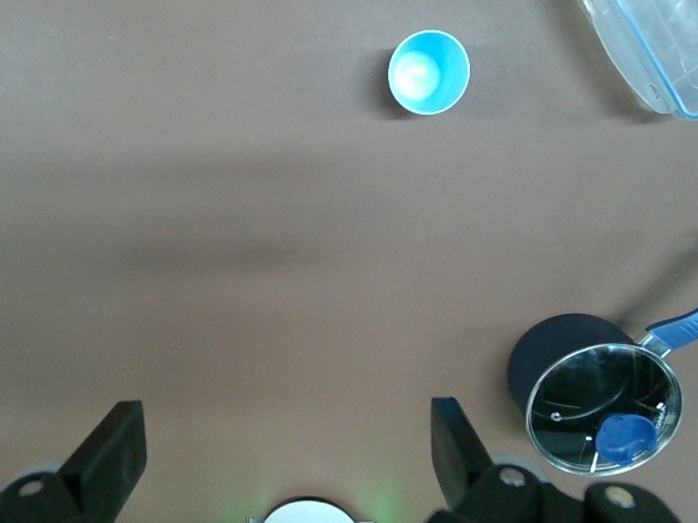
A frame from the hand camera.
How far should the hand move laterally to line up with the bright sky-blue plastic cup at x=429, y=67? 5.1 in to the right.
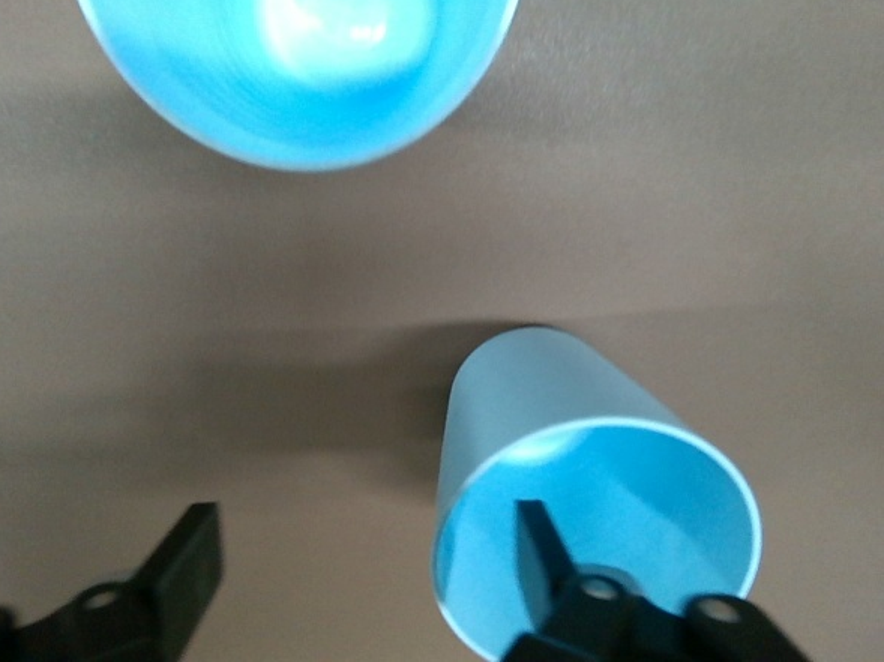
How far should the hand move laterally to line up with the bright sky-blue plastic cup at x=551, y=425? 1.6 in to the right.
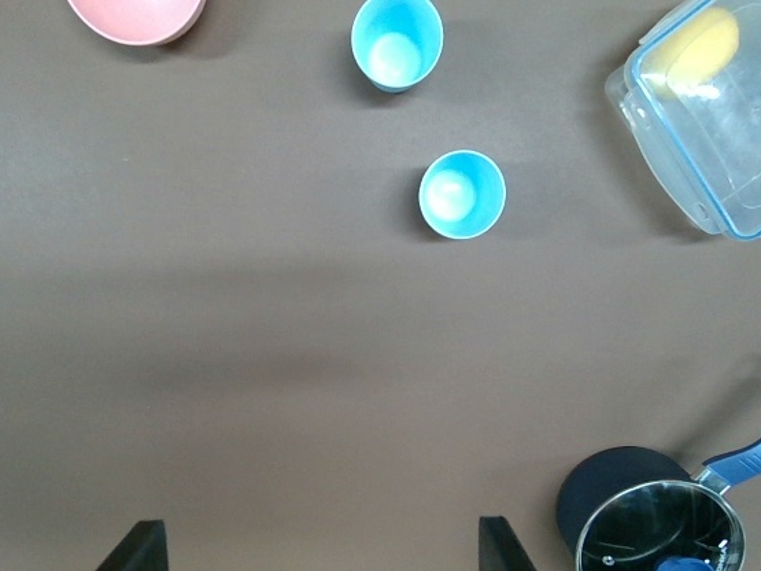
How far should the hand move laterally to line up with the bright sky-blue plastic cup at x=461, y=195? 4.6 in to the right.
